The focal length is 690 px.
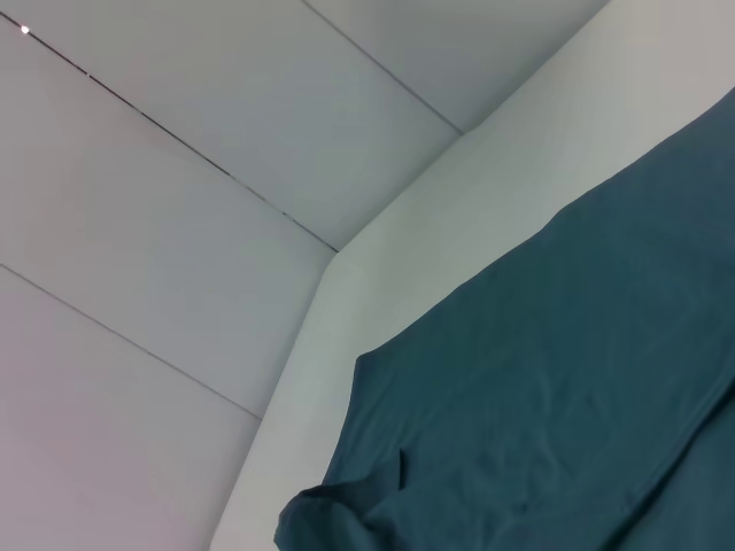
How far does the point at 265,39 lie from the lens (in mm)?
1076

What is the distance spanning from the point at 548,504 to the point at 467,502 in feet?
0.277

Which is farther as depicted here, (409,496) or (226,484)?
(226,484)

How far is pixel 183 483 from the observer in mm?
975

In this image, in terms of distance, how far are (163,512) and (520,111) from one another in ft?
2.355

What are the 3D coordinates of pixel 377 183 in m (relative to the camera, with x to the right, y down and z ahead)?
(0.004, -0.166, 1.214)

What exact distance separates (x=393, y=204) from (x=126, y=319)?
0.478 m

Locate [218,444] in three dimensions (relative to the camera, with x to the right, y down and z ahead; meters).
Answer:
(-0.230, 0.247, 1.032)

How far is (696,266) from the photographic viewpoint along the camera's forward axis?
0.445 m

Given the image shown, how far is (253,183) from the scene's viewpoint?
4.208 feet

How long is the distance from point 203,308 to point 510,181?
566 millimetres

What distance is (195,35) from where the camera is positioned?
110.2 centimetres

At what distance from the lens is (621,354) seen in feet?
1.492

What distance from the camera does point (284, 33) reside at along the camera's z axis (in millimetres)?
1060

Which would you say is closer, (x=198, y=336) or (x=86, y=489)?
(x=86, y=489)

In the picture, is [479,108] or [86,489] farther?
[479,108]

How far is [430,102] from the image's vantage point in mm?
1081

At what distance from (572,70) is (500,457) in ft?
1.803

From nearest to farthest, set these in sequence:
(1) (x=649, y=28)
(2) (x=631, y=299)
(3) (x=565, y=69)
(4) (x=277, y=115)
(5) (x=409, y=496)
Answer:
(2) (x=631, y=299)
(5) (x=409, y=496)
(1) (x=649, y=28)
(3) (x=565, y=69)
(4) (x=277, y=115)

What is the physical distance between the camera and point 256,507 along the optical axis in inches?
34.28

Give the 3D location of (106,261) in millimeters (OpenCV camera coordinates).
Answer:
(-412, -26, 1075)

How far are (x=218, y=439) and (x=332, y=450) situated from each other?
1.075ft

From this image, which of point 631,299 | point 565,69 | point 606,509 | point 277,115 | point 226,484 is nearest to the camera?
point 606,509
